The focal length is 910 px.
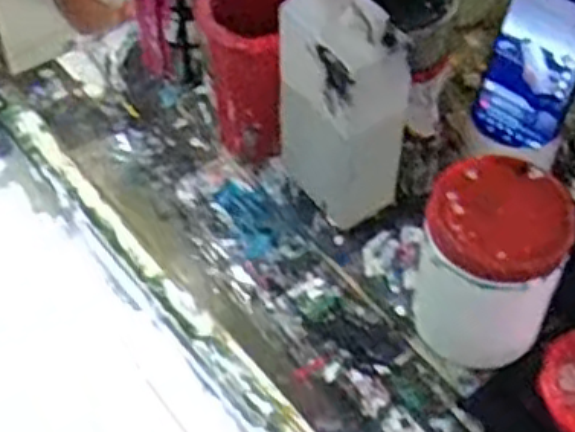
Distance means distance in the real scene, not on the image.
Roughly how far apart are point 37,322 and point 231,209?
0.195m

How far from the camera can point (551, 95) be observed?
0.729 metres

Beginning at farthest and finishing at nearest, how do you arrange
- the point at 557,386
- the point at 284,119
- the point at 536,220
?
the point at 284,119
the point at 557,386
the point at 536,220

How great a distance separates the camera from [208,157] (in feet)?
2.871

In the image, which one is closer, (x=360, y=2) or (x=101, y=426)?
(x=360, y=2)

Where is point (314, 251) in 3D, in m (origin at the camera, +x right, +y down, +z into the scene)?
(0.024, 0.031, 0.799)

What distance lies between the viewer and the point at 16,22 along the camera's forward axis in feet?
6.851

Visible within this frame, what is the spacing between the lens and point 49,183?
823mm

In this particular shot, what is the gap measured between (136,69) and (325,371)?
39.0 cm

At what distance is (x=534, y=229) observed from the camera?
2.036 ft

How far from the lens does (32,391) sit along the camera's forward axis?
752 mm

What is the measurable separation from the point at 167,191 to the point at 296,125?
0.506 feet

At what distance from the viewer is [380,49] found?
64.8 centimetres

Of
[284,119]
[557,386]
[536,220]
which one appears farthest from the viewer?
[284,119]

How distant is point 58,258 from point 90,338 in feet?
0.286

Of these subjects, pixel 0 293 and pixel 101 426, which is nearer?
pixel 101 426

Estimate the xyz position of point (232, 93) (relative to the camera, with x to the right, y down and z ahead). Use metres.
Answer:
(-0.048, -0.107, 0.795)

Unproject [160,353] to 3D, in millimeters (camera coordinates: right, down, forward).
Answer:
(-101, 110, 735)

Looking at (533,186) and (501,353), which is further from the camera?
(501,353)

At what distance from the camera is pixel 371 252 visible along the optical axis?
790mm

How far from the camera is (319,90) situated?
0.702 metres

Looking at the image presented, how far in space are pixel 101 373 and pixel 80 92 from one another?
0.318m

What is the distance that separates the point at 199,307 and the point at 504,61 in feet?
1.047
